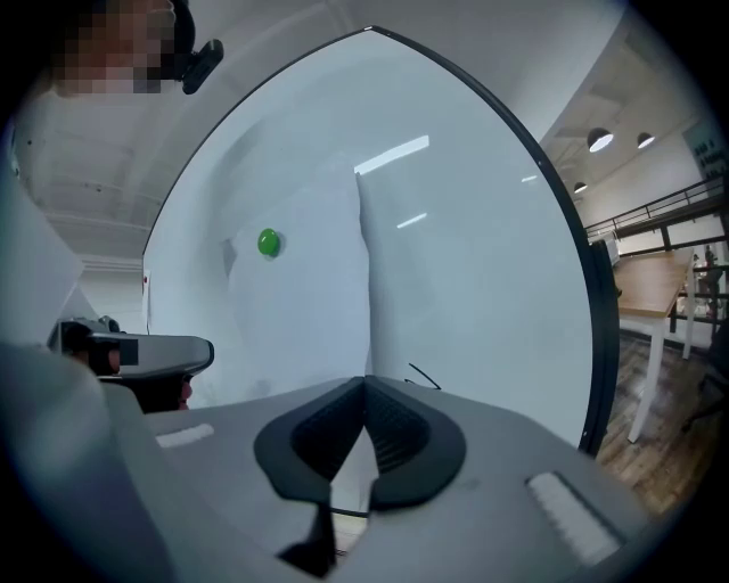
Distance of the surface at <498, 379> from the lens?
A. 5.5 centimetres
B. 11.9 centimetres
B
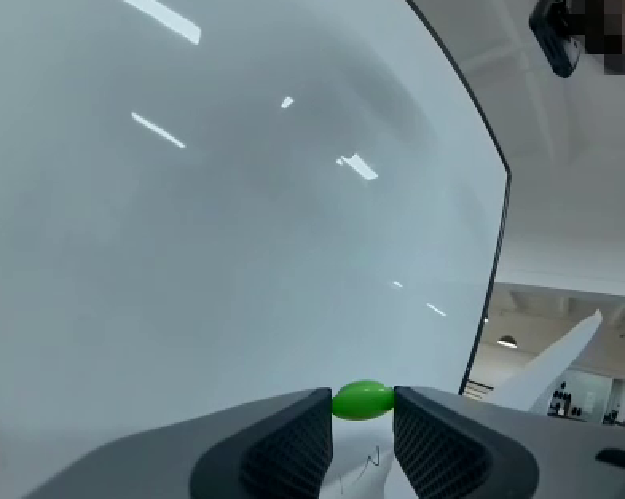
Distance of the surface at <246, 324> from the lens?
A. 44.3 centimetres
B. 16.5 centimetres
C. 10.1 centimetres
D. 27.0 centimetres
B
